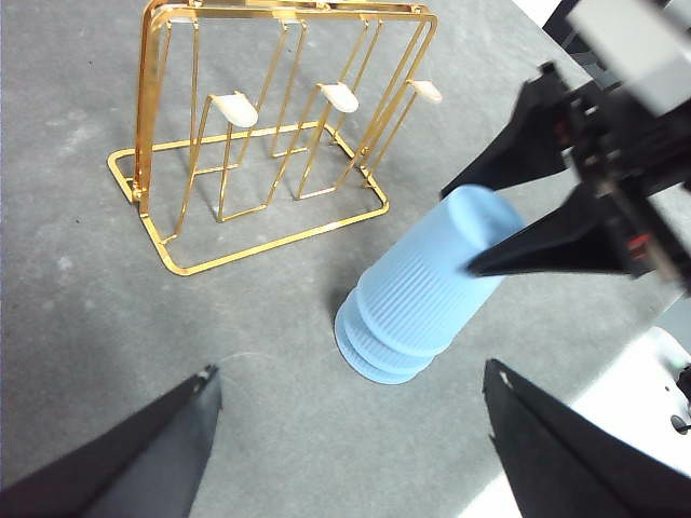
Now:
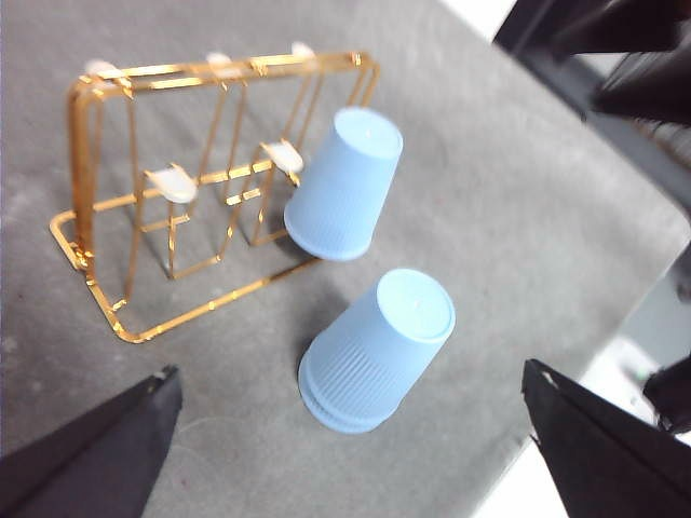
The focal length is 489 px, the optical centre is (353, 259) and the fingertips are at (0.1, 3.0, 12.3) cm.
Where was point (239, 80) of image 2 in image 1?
[300, 18]
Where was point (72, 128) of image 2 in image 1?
[143, 52]
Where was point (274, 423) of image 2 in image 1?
[310, 365]
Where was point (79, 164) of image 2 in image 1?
[145, 86]
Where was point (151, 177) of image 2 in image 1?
[216, 100]
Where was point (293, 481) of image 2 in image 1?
[325, 421]
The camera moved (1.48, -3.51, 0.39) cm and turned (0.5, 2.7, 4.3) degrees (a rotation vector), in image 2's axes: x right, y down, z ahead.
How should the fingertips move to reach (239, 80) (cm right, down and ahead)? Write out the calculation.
In image 1: (300, 18)
Lens distortion: small
Without the rotation = (300, 18) rotated by (-0.5, -2.7, -4.3) degrees = (259, 27)
Parallax in y = 27 − 80 = -53 px
Pixels from centre = 27 − 259 = -232 px
Depth = (focal length × move down − pixels from centre × move ahead) / parallax = (489 × (-3.51) − (-232) × 0.39) / (-53) = (-1716.39 − (-90.48)) / (-53) = -1625.91 / (-53) = 30.7 cm
Right of the camera = (x − centre x) × depth / focal length = (239 − 353) × 30.7 / 489 = -7.2 cm
Down from the camera = (y − centre y) × depth / focal length = (80 − 259) × 30.7 / 489 = -11.2 cm
Offset = (right, down, depth) − fingertips = (-7.2, -11.2, 30.7) − (0.1, 3.0, 12.3) = (-7.3, -14.2, 18.4) cm
Between the fingers? no
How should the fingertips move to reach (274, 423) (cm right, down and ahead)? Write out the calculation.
In image 1: (310, 365)
Lens distortion: small
Without the rotation = (310, 365) rotated by (-0.5, -2.7, -4.3) degrees = (295, 374)
Parallax in y = 374 − 423 = -49 px
Pixels from centre = 374 − 259 = 115 px
Depth = (focal length × move down − pixels from centre × move ahead) / parallax = (489 × (-3.51) − 115 × 0.39) / (-49) = (-1716.39 − 44.85) / (-49) = -1761.24 / (-49) = 35.9 cm
Right of the camera = (x − centre x) × depth / focal length = (274 − 353) × 35.9 / 489 = -5.8 cm
Down from the camera = (y − centre y) × depth / focal length = (423 − 259) × 35.9 / 489 = 12.0 cm
Offset = (right, down, depth) − fingertips = (-5.8, 12.0, 35.9) − (0.1, 3.0, 12.3) = (-5.9, 9.0, 23.6) cm
Between the fingers? no
